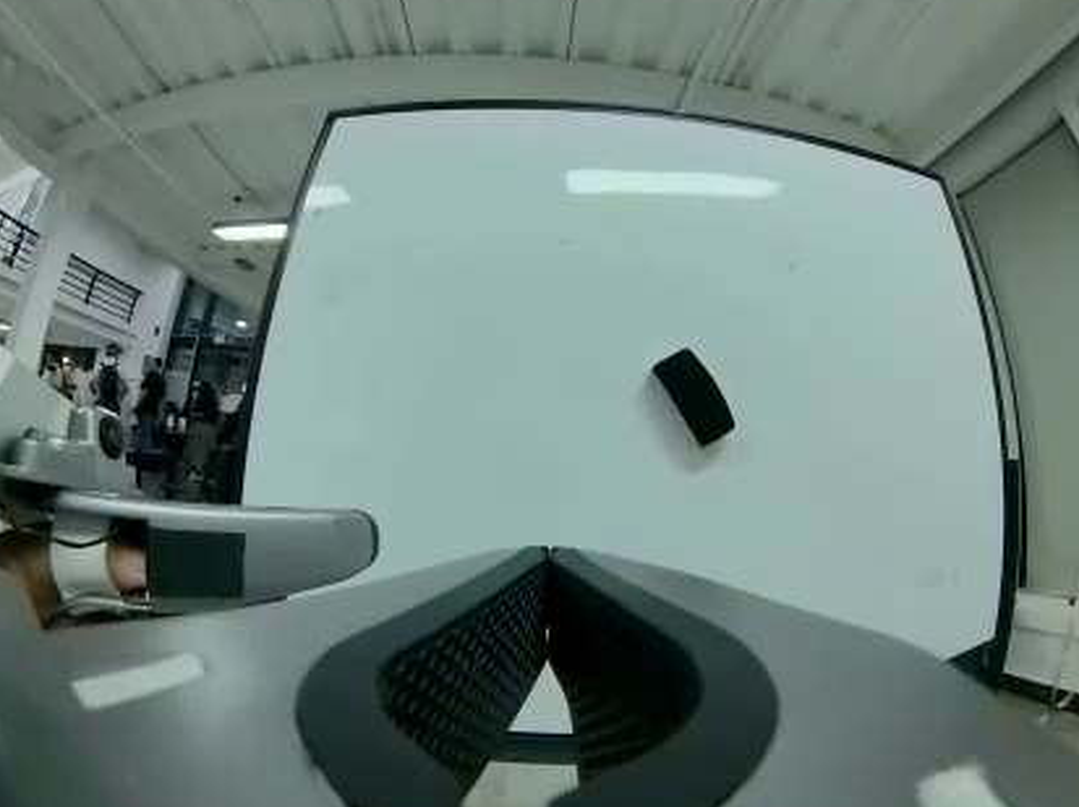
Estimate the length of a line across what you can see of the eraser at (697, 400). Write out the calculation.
Real size ≈ 11.0 cm
Opposite edges: (666, 356), (723, 437)
Apparent size = √((723 - 666)² + (437 - 356)²) = 99 px
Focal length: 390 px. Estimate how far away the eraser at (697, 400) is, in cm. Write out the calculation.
Depth = focal length × real size / apparent size = 390 × 11.0 / 99 = 43.3 cm
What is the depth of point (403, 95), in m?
1.430
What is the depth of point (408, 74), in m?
1.402
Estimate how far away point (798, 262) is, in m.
0.475
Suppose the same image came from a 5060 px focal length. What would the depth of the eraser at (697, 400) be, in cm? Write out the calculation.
Depth = focal length × real size / apparent size = 5060 × 11.0 / 99 = 562.2 cm
